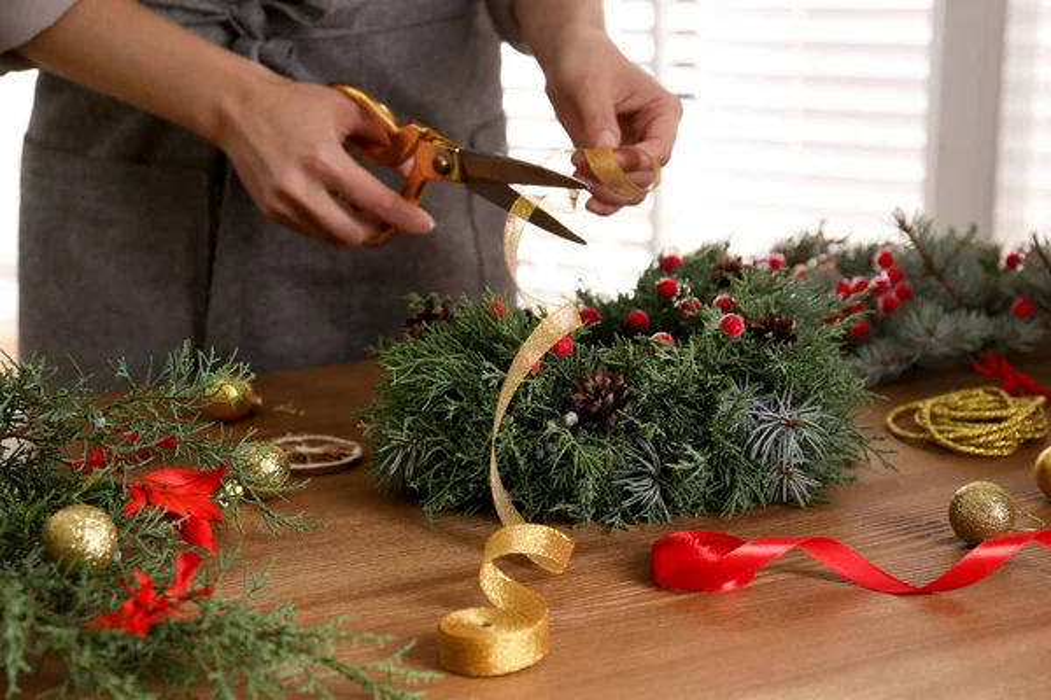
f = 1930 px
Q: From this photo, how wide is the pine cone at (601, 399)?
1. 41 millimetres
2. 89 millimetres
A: 1.
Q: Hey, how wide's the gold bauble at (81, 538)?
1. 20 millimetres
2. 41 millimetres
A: 2.
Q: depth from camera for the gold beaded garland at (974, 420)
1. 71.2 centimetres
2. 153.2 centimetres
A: 2.
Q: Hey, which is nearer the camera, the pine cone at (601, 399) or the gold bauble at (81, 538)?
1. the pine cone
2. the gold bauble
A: 2.
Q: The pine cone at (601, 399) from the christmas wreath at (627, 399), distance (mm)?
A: 22 millimetres
